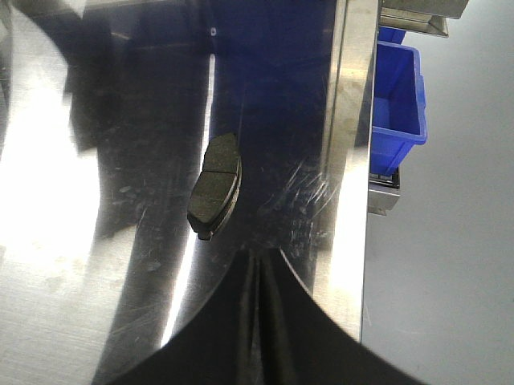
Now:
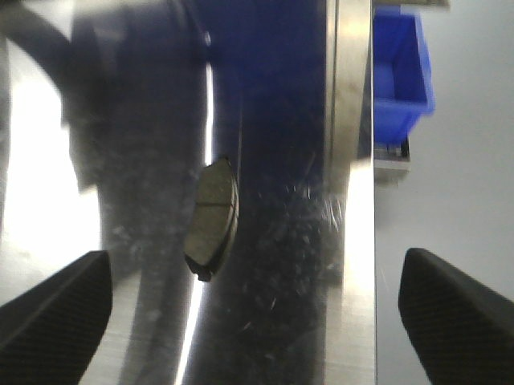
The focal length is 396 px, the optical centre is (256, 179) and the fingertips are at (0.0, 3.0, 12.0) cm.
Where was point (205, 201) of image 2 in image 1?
[211, 168]
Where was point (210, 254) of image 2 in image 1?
[212, 214]
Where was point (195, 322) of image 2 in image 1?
[192, 273]
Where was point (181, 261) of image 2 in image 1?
[184, 221]
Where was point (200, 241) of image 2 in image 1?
[204, 201]
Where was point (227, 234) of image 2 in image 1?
[229, 200]
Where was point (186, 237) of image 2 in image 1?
[191, 199]
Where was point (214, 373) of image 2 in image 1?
[206, 317]
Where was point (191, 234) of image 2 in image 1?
[196, 195]
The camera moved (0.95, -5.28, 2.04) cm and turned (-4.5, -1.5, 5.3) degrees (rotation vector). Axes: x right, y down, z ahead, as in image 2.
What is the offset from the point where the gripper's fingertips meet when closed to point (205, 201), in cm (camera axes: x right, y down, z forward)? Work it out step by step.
Same point in image 1: (211, 168)
Lens distortion: small
With the camera's turn undone = (211, 168) rotated by (4.5, 1.5, -5.3) degrees = (219, 141)
Disparity in y = 141 - 201 = -60 px
Pixels from centre = 141 - 179 = -38 px
Depth = (focal length * move down - pixels from centre * move ahead) / disparity = (396 * (-5.28) - (-38) * 2.04) / (-60) = (-2090.88 - (-77.52)) / (-60) = -2013.36 / (-60) = 33.6 cm
Right of the camera = (x - centre x) * depth / focal length = (205 - 256) * 33.6 / 396 = -4.3 cm
Down from the camera = (y - centre y) * depth / focal length = (201 - 179) * 33.6 / 396 = 1.9 cm
Offset = (right, down, depth) - fingertips = (-4.3, 1.9, 33.6) - (0.0, 3.0, 12.0) = (-4.3, -1.1, 21.6) cm
If I closed now, would that point be between the fingertips? no
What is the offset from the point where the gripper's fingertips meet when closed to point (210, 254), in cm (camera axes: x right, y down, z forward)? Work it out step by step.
Same point in image 1: (212, 214)
Lens distortion: small
With the camera's turn undone = (212, 214) rotated by (4.5, 1.5, -5.3) degrees = (225, 186)
Disparity in y = 186 - 254 = -68 px
Pixels from centre = 186 - 179 = 7 px
Depth = (focal length * move down - pixels from centre * move ahead) / disparity = (396 * (-5.28) - 7 * 2.04) / (-68) = (-2090.88 - 14.28) / (-68) = -2105.16 / (-68) = 31.0 cm
Right of the camera = (x - centre x) * depth / focal length = (210 - 256) * 31.0 / 396 = -3.6 cm
Down from the camera = (y - centre y) * depth / focal length = (254 - 179) * 31.0 / 396 = 5.9 cm
Offset = (right, down, depth) - fingertips = (-3.6, 5.9, 31.0) - (0.0, 3.0, 12.0) = (-3.6, 2.9, 19.0) cm
If I closed now, would that point be between the fingertips? no
